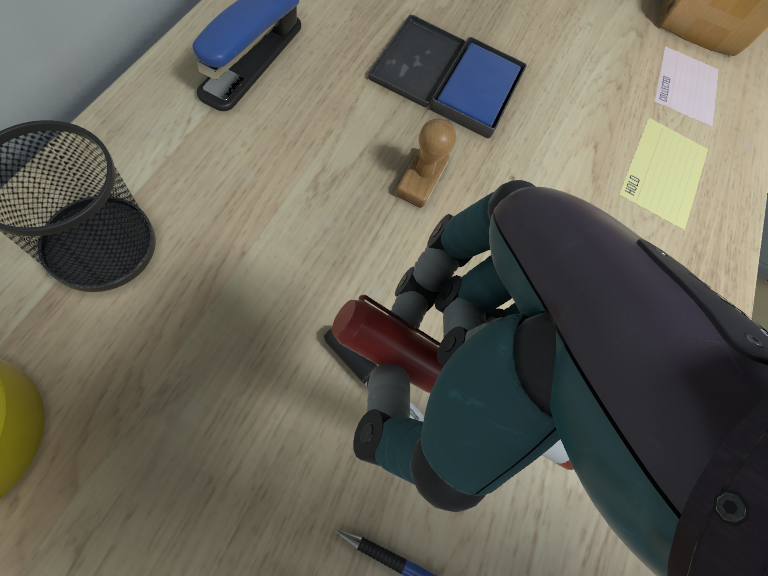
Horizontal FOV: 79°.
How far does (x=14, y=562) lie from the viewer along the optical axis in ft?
0.947

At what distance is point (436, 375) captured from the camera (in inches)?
6.94

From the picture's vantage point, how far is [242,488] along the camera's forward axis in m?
0.324

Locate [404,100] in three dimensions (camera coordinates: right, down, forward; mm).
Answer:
(21, -196, 484)

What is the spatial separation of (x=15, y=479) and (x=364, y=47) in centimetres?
48.8

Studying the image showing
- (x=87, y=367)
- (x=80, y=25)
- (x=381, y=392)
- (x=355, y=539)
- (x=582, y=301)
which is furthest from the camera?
(x=80, y=25)

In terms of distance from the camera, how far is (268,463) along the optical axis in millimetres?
333

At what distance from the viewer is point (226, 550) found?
30.9cm

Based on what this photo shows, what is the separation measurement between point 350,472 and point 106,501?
164 millimetres

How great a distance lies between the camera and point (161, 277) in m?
0.372

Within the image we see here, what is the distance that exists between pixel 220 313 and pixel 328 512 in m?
0.171

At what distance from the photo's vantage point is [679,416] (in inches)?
2.69

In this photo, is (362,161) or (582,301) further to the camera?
(362,161)

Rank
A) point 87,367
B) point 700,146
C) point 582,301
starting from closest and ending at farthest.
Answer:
point 582,301 < point 87,367 < point 700,146

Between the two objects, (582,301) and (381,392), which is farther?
(381,392)

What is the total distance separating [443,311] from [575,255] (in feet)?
0.278

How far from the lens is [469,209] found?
0.157 m

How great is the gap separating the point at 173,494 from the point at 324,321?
161mm

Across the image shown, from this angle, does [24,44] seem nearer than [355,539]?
No

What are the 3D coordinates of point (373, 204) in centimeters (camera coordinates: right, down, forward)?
(-1.0, -7.8, 43.0)

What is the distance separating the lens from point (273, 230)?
1.324 feet

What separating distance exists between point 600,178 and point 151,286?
0.445m

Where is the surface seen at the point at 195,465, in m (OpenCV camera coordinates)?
(-0.132, 0.125, 0.325)
